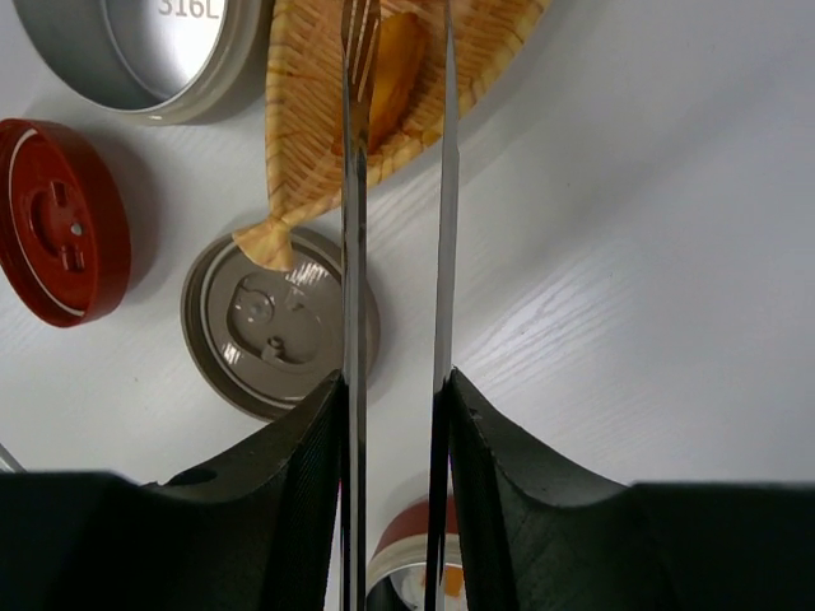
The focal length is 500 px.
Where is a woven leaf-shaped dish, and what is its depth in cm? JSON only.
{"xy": [303, 73], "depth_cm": 22.2}
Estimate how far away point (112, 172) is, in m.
0.292
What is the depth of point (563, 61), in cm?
21.9
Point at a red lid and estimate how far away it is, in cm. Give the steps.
Location: (64, 222)
Edge pixels: (65, 127), (65, 326)
Apparent size = 326 - 127 = 199 px
Physical size ≈ 11.7 cm
Distance = focal length · physical size / apparent size = 500 · 11.7 / 199 = 29.4 cm
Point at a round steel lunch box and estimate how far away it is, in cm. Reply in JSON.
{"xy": [159, 63], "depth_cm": 25.8}
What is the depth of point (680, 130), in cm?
21.6
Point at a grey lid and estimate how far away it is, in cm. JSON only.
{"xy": [261, 327], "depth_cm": 29.3}
